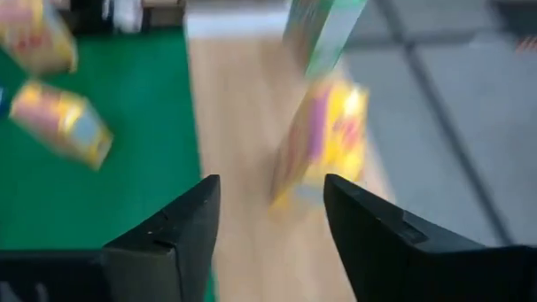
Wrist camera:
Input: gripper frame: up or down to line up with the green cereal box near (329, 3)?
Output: The gripper should go up.
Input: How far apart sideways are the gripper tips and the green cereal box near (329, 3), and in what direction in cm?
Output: About 6.0 centimetres to the right, I think.
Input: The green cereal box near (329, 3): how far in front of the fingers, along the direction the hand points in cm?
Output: Roughly 20.0 centimetres ahead of the tips.
